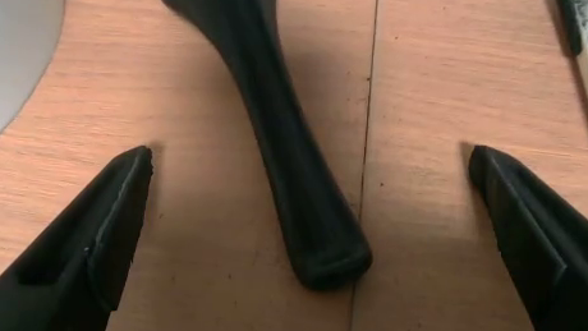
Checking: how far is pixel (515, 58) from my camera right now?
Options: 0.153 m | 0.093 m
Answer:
0.153 m
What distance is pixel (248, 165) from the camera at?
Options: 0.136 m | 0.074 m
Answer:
0.136 m
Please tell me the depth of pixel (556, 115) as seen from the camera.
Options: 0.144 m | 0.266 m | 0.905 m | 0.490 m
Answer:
0.144 m
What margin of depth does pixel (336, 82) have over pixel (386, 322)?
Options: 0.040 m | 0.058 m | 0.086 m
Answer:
0.040 m
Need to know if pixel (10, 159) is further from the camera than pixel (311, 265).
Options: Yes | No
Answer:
Yes
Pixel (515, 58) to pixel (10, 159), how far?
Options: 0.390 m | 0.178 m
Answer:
0.178 m
